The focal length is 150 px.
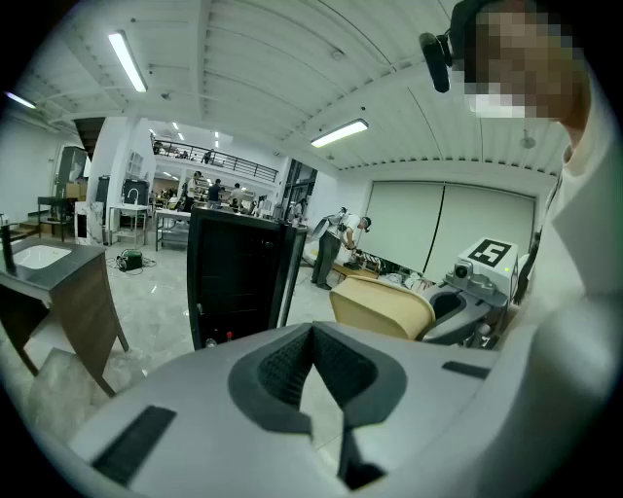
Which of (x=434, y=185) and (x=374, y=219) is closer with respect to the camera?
(x=434, y=185)

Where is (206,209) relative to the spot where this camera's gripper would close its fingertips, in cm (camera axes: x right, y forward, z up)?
(-37.1, 32.8, 19.7)

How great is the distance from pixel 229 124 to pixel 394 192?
161.55 inches

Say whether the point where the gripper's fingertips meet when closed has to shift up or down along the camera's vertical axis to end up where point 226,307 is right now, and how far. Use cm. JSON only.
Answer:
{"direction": "down", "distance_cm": 25.7}

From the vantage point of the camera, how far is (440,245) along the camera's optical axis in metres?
2.366

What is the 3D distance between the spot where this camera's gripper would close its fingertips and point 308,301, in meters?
2.274

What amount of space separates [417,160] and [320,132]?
2.126m

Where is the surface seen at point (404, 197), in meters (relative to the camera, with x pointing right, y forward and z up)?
(2.127, 2.923, 1.211)

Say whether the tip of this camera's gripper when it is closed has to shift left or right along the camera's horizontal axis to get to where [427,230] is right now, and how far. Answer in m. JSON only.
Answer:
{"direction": "right", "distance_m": 2.401}

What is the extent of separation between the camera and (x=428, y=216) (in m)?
2.534

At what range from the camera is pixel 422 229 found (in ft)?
8.659

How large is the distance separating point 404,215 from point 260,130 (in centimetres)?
378.2

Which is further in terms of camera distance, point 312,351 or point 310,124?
point 310,124

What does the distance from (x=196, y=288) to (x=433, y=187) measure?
389.0cm

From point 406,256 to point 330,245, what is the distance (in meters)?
1.805

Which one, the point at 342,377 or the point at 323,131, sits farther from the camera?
the point at 323,131

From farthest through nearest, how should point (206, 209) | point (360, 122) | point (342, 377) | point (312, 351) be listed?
1. point (360, 122)
2. point (206, 209)
3. point (312, 351)
4. point (342, 377)

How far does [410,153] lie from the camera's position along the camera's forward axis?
90.95 inches

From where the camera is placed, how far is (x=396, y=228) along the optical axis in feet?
10.088

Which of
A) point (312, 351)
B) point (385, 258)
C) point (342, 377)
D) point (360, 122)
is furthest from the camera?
point (385, 258)

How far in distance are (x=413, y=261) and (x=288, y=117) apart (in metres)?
3.819

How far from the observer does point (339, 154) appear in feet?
10.480

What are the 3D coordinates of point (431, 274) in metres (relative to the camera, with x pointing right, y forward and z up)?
(2.439, 2.470, -0.490)

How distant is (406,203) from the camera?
2.888 meters

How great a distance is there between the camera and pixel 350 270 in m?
2.760

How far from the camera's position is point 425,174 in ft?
7.860

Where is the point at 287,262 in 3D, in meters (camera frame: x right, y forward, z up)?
(-0.108, 0.662, -0.053)
